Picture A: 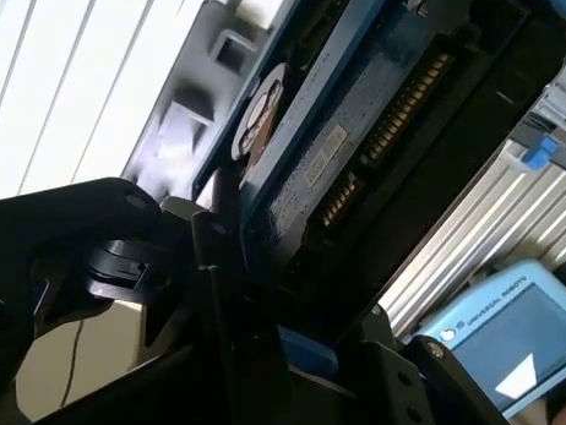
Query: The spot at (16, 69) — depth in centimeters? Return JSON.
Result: {"value_cm": 40.0}
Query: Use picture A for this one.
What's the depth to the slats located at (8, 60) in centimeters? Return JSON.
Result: {"value_cm": 39.6}
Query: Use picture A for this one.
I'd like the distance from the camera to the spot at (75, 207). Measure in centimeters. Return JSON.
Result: {"value_cm": 9.8}
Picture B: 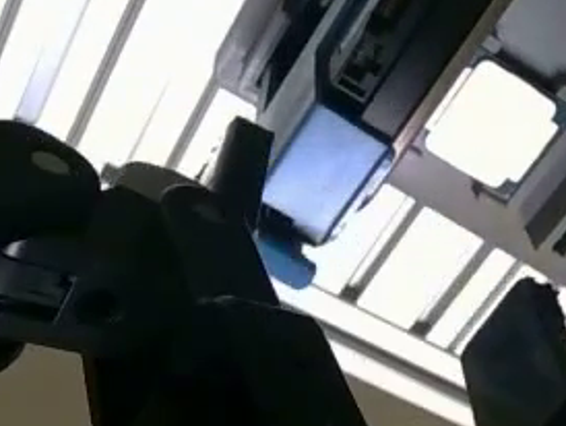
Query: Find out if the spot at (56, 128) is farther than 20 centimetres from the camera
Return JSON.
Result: {"value": true}
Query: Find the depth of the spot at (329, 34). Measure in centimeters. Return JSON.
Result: {"value_cm": 19.2}
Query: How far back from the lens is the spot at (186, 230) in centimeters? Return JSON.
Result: {"value_cm": 11.2}
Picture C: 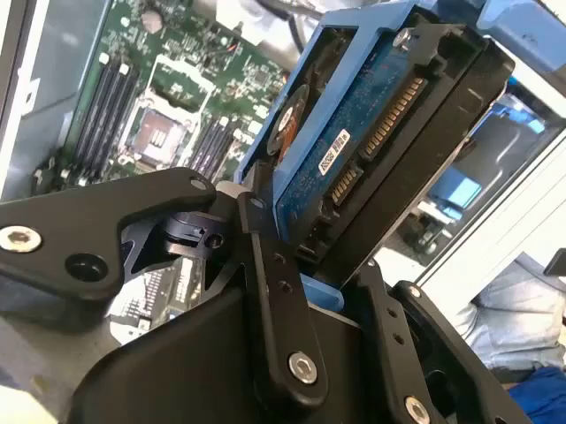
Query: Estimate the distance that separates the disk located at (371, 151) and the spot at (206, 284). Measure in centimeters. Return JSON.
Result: {"value_cm": 6.4}
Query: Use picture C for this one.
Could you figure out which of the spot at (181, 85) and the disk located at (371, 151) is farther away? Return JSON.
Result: {"value": "spot at (181, 85)"}
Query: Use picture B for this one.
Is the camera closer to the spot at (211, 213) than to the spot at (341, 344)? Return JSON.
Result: {"value": true}
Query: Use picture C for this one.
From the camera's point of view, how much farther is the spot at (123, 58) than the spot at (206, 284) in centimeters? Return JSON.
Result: {"value_cm": 27.8}
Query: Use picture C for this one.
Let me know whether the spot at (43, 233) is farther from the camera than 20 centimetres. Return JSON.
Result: {"value": false}
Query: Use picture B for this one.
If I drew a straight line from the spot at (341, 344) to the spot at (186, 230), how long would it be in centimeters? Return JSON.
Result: {"value_cm": 29.2}
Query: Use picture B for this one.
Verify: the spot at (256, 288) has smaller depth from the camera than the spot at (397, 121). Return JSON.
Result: {"value": true}
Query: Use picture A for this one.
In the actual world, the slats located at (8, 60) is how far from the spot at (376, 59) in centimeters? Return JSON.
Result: {"value_cm": 38.5}
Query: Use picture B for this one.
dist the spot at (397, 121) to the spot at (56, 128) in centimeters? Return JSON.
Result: {"value_cm": 21.3}
